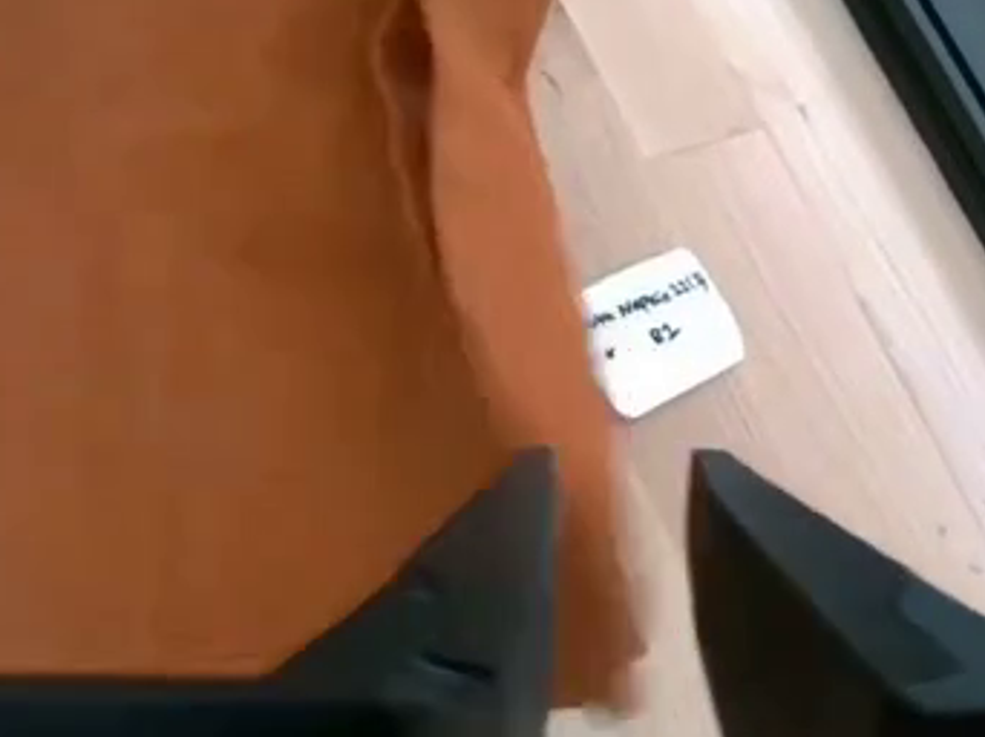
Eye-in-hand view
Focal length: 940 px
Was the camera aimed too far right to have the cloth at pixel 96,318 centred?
yes
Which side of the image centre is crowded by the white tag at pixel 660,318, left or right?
right
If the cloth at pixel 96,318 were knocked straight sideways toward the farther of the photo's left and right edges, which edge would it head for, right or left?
right
